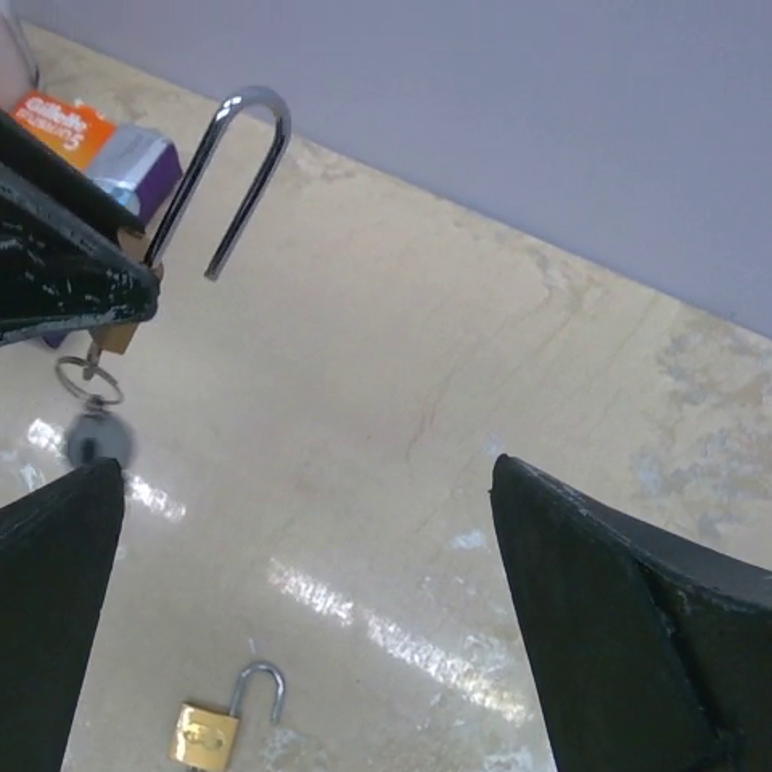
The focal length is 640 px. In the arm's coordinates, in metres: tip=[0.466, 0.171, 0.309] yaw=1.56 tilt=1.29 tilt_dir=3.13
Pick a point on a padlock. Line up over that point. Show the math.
Padlock: at (205, 732)
Going straight down, the gripper lands at: (310, 599)
Error right in the image ≈ -0.063 m
Error up in the image ≈ -0.078 m
Image right, in the arm's axes = (cos(yaw), sin(yaw)) = (cos(1.56), sin(1.56)) = (0.011, 1.000)
Image up, in the arm's axes = (-sin(yaw), cos(yaw)) = (-1.000, 0.011)
Move = error right × image right + error up × image up = -0.063 × (0.011, 1.000) + (-0.078) × (-1.000, 0.011) = (0.077, -0.064) m
Target = tip + move = (0.466, 0.171) + (0.077, -0.064) = (0.543, 0.107) m
Distance to move = √(0.077² + (-0.064)²) = 0.100 m
Lined up before moving (within 0.02 m)? 0.100 ≥ 0.02, so no
